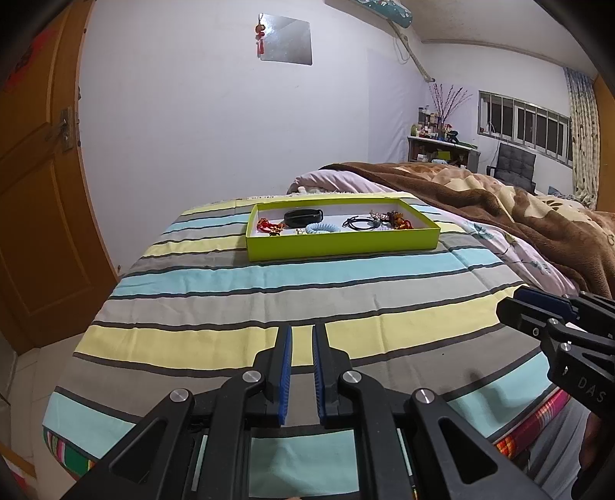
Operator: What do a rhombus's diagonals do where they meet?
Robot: They bisect each other at right angles.
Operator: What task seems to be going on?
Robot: The grippers seem to be getting ready to handle the small items in the tray, though nothing is held yet.
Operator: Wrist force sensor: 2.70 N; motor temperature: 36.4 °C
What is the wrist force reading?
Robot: 2.70 N
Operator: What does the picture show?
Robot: A bedroom seen past black gripper jaws, with a lime-green tray of small accessories on a striped cloth and a blanket-covered bed behind it.
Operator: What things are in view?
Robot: Striped cloth, green tray with small accessories, bed with blankets, wooden door, chair, window, curtain, black grippers
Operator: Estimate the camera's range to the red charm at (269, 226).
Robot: Around 0.384 metres
